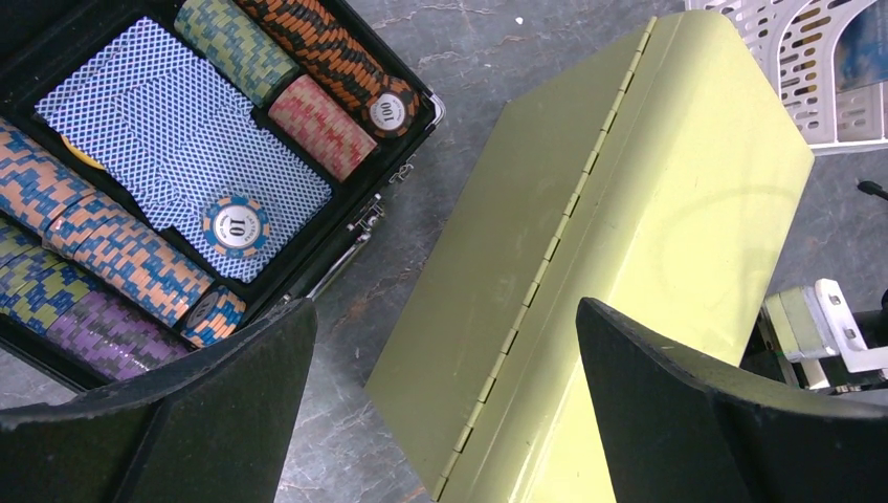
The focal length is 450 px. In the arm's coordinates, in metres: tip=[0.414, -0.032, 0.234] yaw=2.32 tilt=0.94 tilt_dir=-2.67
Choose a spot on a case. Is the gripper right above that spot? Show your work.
Case: at (314, 262)
Going straight down, the gripper lands at: (349, 279)
Gap right in the image ≈ -0.028 m
Gap up in the image ≈ 0.014 m
Image right, in the arm's axes = (cos(yaw), sin(yaw)) = (cos(2.32), sin(2.32)) = (-0.681, 0.732)
Image up, in the arm's axes = (-sin(yaw), cos(yaw)) = (-0.732, -0.681)
Move = gap right · image right + gap up · image up = -0.028 · (-0.681, 0.732) + 0.014 · (-0.732, -0.681) = (0.009, -0.030) m
Goal = tip + move = (0.414, -0.032) + (0.009, -0.030) = (0.423, -0.062) m
Distance to move = √(0.009² + (-0.030)²) = 0.031 m
Lined up (within 0.02 m)? 0.031 ≥ 0.02, so no
